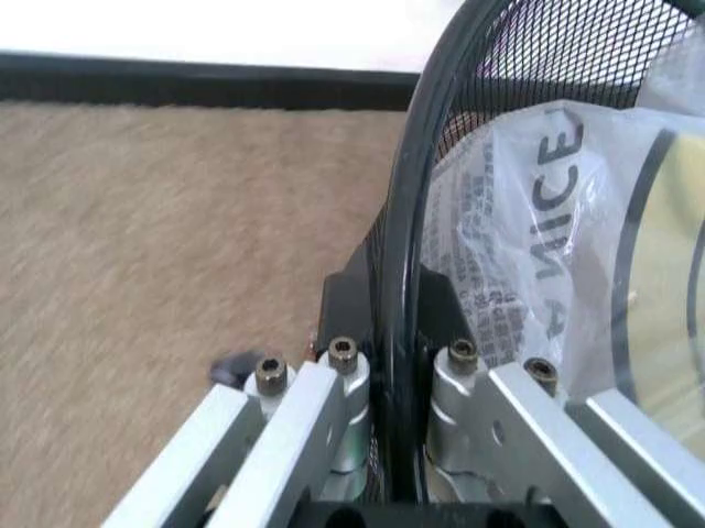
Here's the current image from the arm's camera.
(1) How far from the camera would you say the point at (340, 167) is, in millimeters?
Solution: 426 millimeters
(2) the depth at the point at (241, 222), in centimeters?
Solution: 38.3 centimeters
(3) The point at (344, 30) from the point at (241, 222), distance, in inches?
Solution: 7.1 inches
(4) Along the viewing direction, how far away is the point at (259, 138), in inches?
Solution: 15.9 inches
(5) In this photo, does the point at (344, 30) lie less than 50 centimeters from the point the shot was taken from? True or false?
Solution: True
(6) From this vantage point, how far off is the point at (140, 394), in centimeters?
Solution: 32.7 centimeters
